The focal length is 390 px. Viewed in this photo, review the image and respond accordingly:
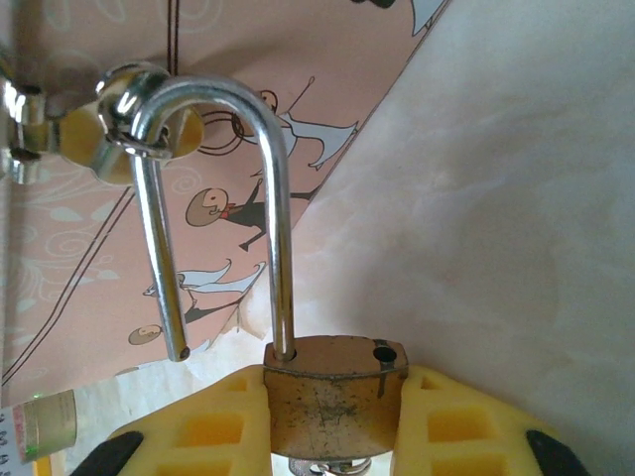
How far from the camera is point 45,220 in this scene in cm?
8.0

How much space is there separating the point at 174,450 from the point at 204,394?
1.7 cm

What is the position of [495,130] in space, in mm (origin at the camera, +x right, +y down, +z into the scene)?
(34, -22, 75)

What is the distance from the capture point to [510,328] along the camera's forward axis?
7.5 centimetres

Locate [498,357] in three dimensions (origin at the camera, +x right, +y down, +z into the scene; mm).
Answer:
(36, 23, 78)

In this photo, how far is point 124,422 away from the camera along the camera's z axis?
0.856ft

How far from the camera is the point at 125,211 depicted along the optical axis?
3.46 inches

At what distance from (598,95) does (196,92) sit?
0.215 ft

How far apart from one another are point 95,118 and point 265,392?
0.192 feet

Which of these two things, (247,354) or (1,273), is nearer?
(1,273)

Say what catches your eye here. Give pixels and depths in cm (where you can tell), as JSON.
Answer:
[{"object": "silver shackle", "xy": [276, 198], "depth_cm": 7.3}, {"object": "silver ring", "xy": [124, 113]}, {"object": "pale counter", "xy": [516, 198], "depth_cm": 7.3}, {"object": "pink tin", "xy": [80, 279], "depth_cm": 9.9}]

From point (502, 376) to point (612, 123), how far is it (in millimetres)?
49

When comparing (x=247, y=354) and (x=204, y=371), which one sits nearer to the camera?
(x=247, y=354)

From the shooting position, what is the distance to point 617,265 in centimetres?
6.3

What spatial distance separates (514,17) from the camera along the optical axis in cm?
7.1

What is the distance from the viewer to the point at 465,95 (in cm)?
7.8

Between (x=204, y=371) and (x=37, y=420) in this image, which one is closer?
(x=204, y=371)

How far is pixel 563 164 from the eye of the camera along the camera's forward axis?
67mm
